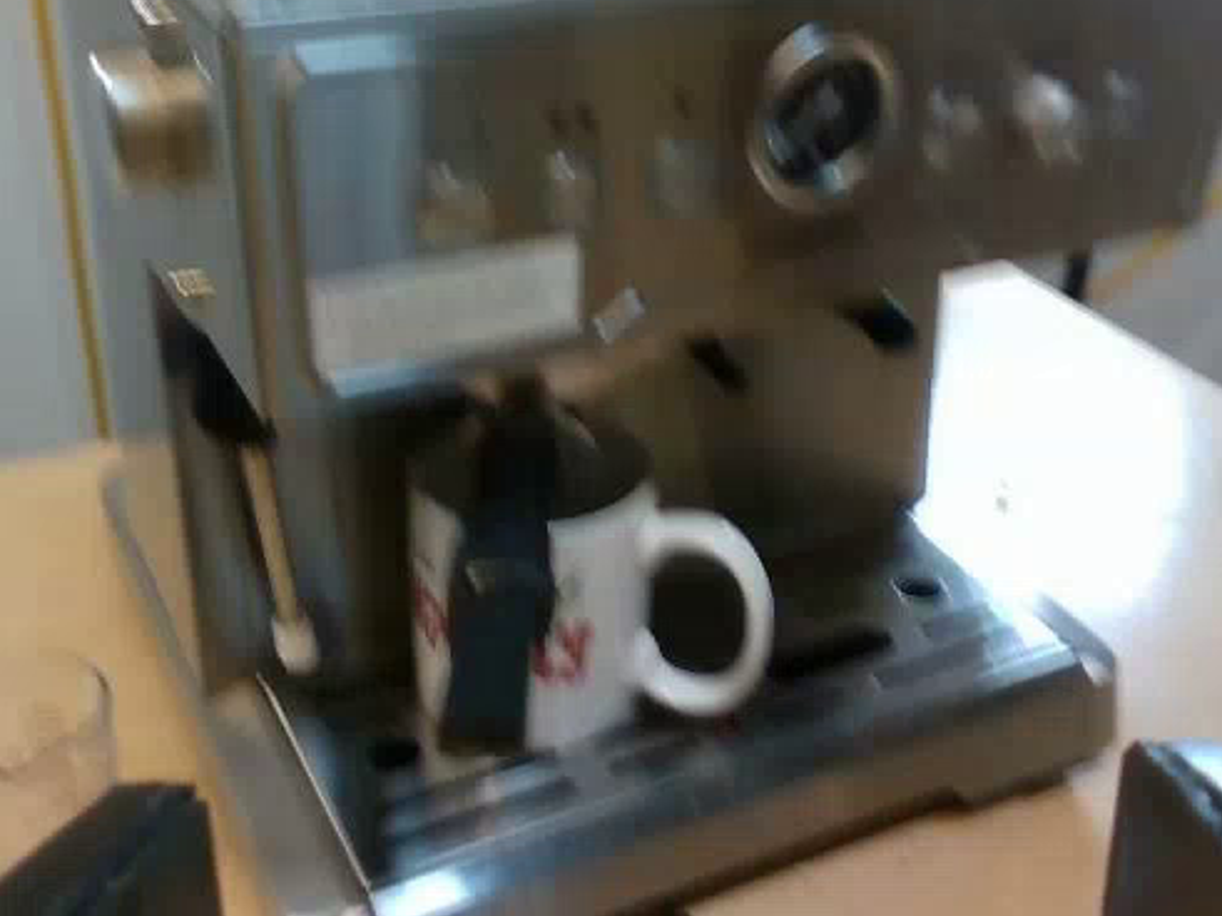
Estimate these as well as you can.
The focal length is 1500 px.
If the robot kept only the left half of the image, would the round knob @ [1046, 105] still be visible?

no

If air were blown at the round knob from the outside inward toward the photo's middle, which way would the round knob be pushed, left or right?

left

